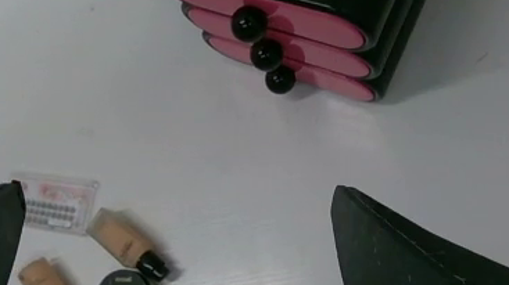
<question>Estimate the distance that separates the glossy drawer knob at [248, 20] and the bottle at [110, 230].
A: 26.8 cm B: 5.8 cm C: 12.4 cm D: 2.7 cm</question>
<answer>A</answer>
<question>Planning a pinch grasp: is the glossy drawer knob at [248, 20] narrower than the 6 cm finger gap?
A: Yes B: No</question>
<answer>A</answer>
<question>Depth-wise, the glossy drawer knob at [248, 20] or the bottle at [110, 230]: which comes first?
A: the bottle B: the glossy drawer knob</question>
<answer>B</answer>
